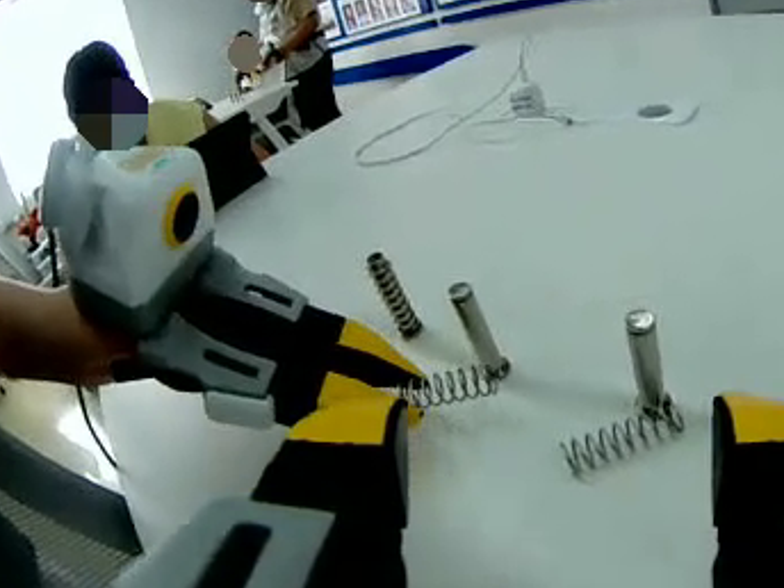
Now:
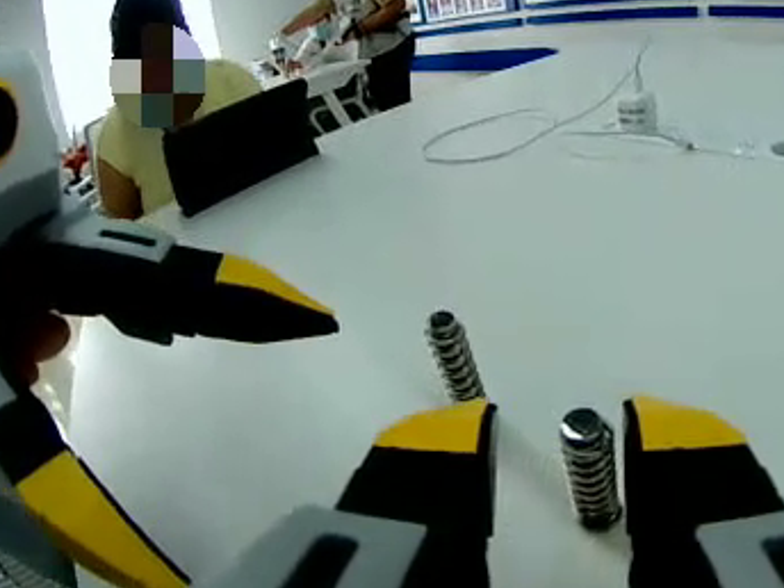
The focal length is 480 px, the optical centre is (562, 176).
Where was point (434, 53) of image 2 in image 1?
[355, 65]
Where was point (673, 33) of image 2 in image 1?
[580, 14]
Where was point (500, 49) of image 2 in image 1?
[418, 51]
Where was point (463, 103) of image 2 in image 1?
[386, 111]
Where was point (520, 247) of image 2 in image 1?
[437, 218]
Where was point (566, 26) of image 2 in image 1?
[479, 21]
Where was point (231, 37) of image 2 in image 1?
[160, 77]
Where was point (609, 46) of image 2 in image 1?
[515, 39]
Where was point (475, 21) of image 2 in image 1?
[391, 28]
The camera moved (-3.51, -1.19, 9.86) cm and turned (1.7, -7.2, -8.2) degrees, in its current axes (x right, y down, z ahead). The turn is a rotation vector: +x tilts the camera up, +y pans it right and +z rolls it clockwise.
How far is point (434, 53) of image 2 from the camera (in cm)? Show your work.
Match in image 1: (355, 65)
Lens distortion: too large to triangulate
Depth by eye ≈ 377.9 cm
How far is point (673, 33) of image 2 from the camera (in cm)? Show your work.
Match in image 1: (580, 14)
Lens distortion: too large to triangulate
Depth by eye ≈ 232.8 cm
